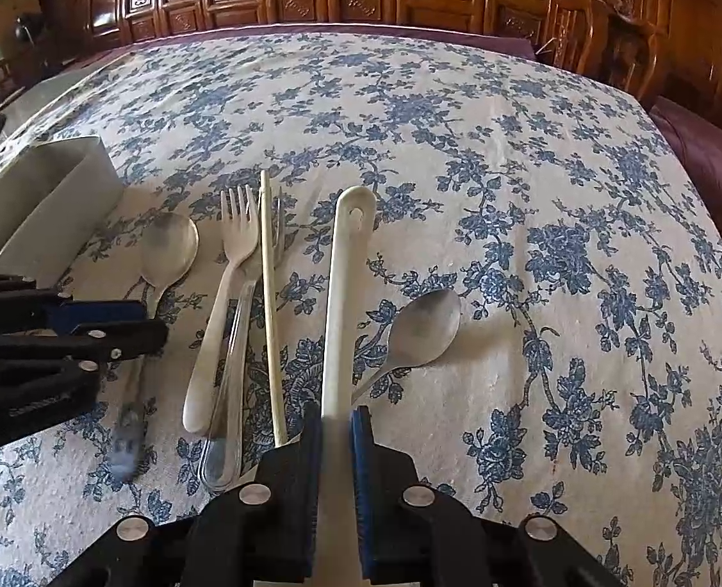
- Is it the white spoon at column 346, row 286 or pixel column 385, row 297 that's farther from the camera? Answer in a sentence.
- Pixel column 385, row 297 is the farther one.
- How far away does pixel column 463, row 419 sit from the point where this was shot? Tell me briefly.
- Maybe 16.7 cm.
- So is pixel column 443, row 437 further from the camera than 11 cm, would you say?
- yes
